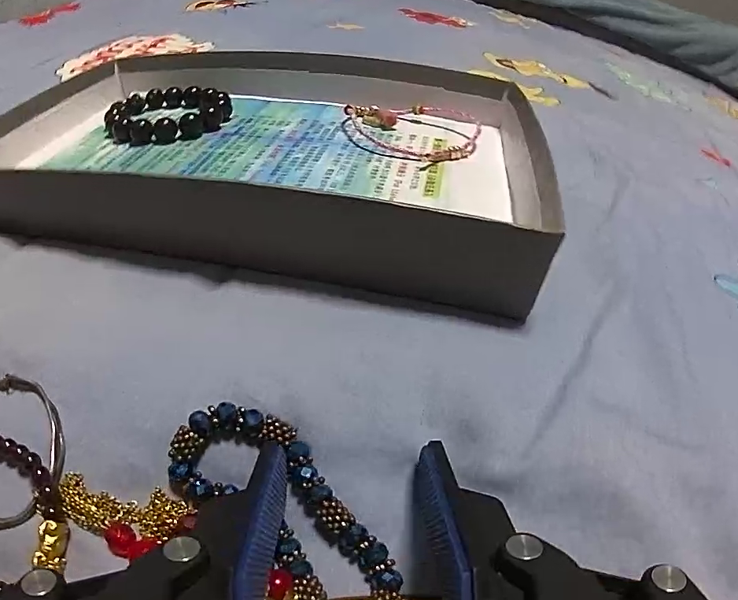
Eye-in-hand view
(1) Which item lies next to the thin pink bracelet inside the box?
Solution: The black beaded bracelet.
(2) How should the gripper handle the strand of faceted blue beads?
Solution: It should grasp the strand gently and lift it slowly so that it does not snag on the neighbouring pieces.
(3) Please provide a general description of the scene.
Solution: Several pieces of beaded jewellery are arranged on a light blue fabric decorated with colourful figures. Some of them rest inside a shallow grey box lined with a printed sheet, while others lie on the fabric in front of it. The two jaws of a gripper are visible at the bottom of the image.
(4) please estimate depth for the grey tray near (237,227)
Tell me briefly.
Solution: Around 15.5 centimeters.
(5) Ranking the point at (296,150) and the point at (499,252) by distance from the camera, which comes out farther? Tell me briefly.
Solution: Probably the point at (296,150).
